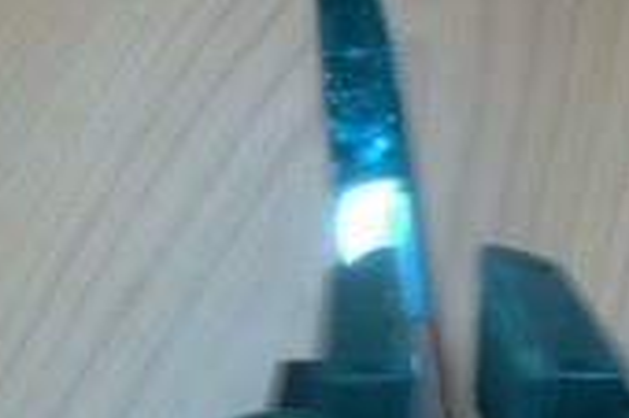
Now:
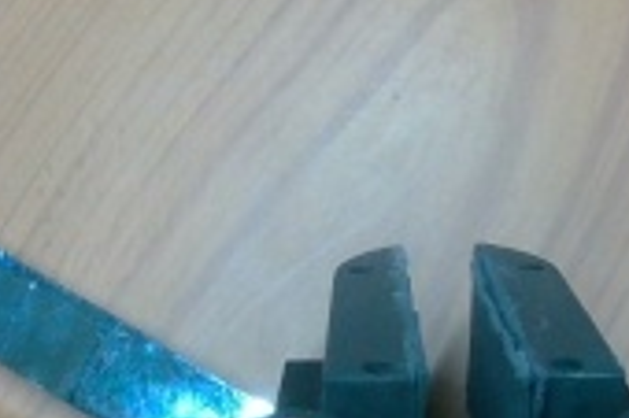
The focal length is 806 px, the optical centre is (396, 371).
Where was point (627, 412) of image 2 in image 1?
on the gripper
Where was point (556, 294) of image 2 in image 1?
on the gripper
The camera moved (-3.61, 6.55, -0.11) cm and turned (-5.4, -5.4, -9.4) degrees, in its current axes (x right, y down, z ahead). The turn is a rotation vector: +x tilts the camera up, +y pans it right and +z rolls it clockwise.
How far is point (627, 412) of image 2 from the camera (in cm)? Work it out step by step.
Same point in image 1: it moves with the camera, so can't triangulate
Depth by eye ≈ 7.9 cm
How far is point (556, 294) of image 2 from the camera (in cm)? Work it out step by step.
Same point in image 1: it moves with the camera, so can't triangulate
Depth by eye ≈ 9.3 cm
